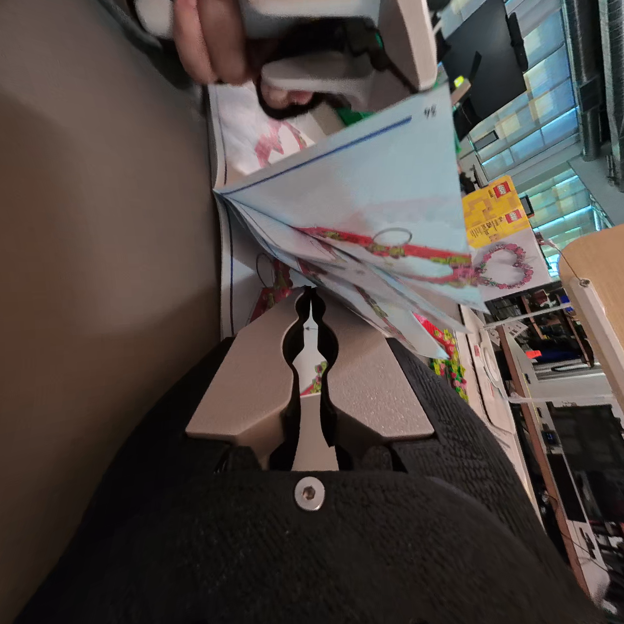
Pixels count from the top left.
How far off is the instruction booklet at x=337, y=202 from whoever took this picture? Use millimeters. Roughly is fine. Don't use digits. Answer: ninety millimetres
What's the range from the camera to pixel x=391, y=300? Use millimeters. Roughly is fine. Don't use digits. Answer: one hundred one millimetres
Can you see whether pixel x=601, y=547 or pixel x=33, y=266 is farther from the camera? Answer: pixel x=601, y=547
What is the true 3D distance from the instruction booklet at x=337, y=202 to pixel x=219, y=330? Use millimeters. Roughly is fine. Don't use digits. Answer: eighty-four millimetres
Please compute the straight-line distance between pixel x=431, y=97 and pixel x=391, y=300. Use millimeters. Roughly is fine. Don't use digits. Answer: sixty-one millimetres
Depth estimate for pixel x=431, y=97, please. Use millimeters. Roughly is fine. Don't use digits. Answer: sixty-five millimetres
Looking at this photo, what's the depth of pixel x=328, y=431? Use millimeters. Roughly is fine. Don't use digits. Answer: seventy-eight millimetres
What distance is pixel x=443, y=189 from the camera at? Use millimeters. Roughly is fine. Don't use digits. Answer: seventy-three millimetres
